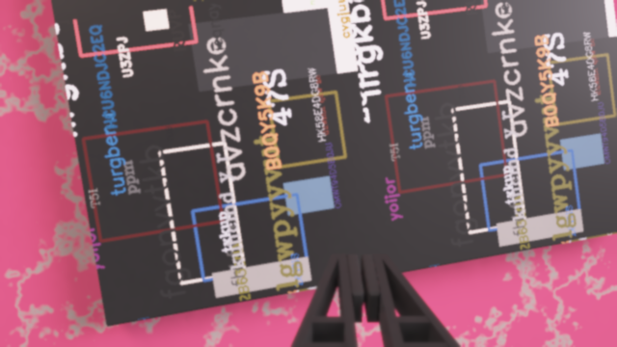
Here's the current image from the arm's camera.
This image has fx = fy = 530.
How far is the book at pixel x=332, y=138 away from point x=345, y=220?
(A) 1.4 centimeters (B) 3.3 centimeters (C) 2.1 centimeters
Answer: B
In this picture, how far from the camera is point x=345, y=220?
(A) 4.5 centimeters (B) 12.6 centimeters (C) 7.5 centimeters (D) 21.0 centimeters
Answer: D
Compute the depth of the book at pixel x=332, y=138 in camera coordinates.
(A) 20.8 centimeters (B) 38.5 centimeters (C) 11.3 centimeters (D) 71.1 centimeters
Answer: A
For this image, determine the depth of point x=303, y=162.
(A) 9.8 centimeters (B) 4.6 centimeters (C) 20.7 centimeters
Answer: C
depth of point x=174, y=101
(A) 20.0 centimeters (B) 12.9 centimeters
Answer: A
